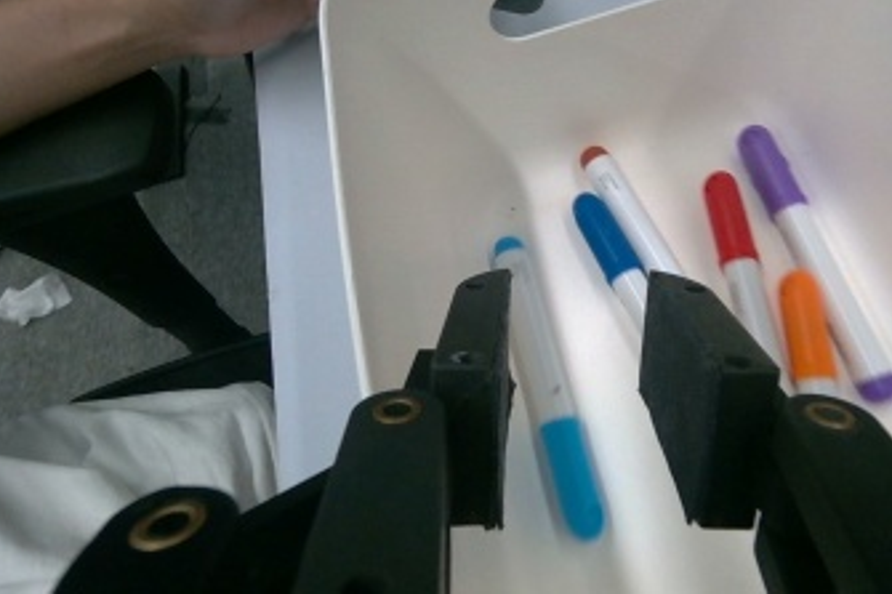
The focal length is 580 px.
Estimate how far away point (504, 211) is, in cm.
27.7
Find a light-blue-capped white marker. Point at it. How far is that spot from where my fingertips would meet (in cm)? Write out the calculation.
Where the fingertips would meet: at (567, 308), depth ≈ 11.2 cm
Light-blue-capped white marker: at (552, 395), depth ≈ 24.0 cm
Forward = object depth − fingertip depth = 24.0 − 11.2 = 12.8 cm
Right of the fingertips ≈ 0.4 cm
Down from the fingertips ≈ 4.4 cm
Total distance = √(forward² + right² + down²) = √(12.8² + 0.4² + 4.4²) = 13.5 cm
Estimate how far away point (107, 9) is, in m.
0.290
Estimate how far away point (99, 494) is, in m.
0.318
